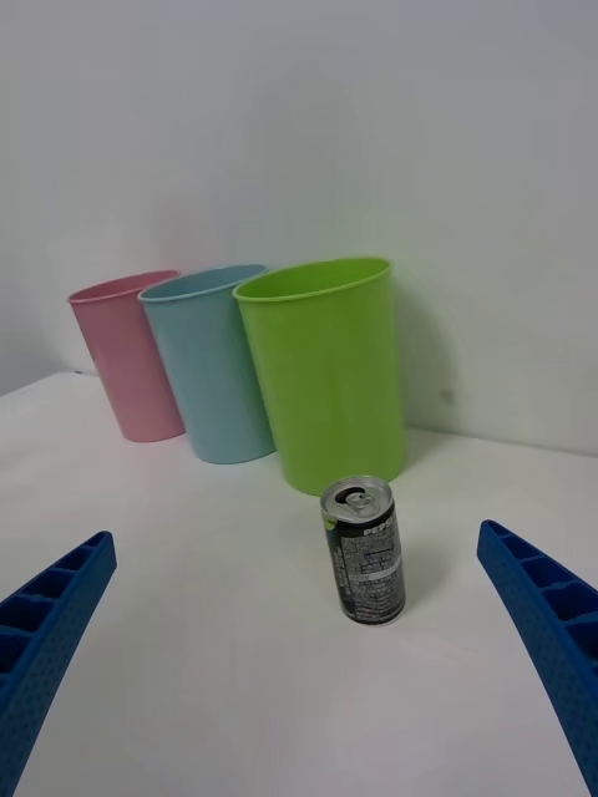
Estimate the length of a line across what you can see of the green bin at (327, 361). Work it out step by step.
Physical span: about 14.1 cm
Edges: (261, 388), (397, 362)
Apparent span = sqrt((397 - 261)^2 + (388 - 362)^2) = 138 px
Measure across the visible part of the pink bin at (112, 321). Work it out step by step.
Physical span: about 25.5 cm
Edges: (123, 278), (128, 438)
Apparent span = sqrt((128 - 123)^2 + (438 - 278)^2) = 160 px
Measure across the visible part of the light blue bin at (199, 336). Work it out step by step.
Physical span: about 25.8 cm
Edges: (202, 272), (210, 461)
Apparent span = sqrt((210 - 202)^2 + (461 - 272)^2) = 189 px
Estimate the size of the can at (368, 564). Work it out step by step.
Physical span: about 11.2 cm
Edges: (352, 476), (380, 623)
Apparent span = sqrt((380 - 352)^2 + (623 - 476)^2) = 150 px
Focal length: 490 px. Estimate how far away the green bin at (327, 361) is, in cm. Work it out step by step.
Distance = focal length * physical span / apparent span = 490 * 14.1 / 138 = 50.1 cm
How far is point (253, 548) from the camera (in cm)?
47.6
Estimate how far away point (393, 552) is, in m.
0.349
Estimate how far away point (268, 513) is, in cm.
52.2
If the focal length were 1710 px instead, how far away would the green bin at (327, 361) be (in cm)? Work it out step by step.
Distance = focal length * physical span / apparent span = 1710 * 14.1 / 138 = 174.7 cm
